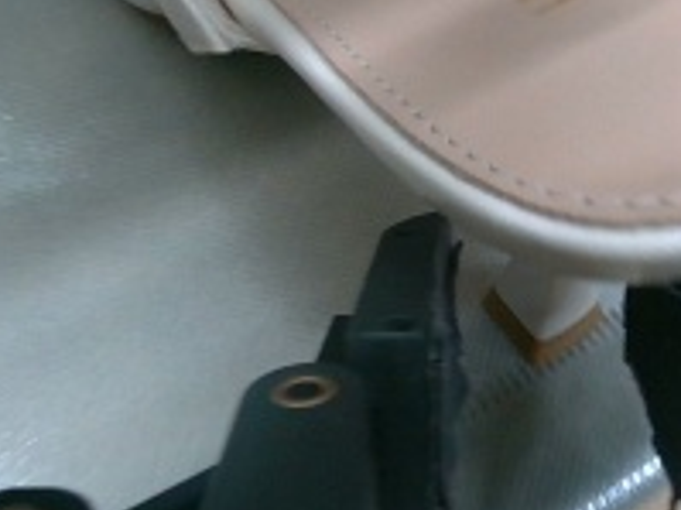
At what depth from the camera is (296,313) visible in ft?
0.445

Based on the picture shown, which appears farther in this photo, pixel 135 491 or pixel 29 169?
pixel 29 169

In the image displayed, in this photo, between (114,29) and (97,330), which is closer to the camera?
(97,330)

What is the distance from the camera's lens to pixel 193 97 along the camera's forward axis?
15.8 cm

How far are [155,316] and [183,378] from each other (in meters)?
0.013

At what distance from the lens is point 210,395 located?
0.428 ft

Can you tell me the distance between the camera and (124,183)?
151mm

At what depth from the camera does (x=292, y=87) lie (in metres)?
0.158

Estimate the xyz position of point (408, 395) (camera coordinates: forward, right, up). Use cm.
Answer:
(7.7, 0.7, -1.5)

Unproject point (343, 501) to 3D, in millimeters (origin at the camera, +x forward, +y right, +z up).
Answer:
(61, 0, -20)

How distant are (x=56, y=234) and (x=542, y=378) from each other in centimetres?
9.1

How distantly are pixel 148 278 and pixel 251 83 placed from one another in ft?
0.149

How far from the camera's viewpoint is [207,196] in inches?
5.81

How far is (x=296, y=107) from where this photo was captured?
15.6 cm

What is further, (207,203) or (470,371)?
(207,203)

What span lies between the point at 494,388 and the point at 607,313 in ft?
0.079

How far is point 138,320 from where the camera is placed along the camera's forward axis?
13.8 cm
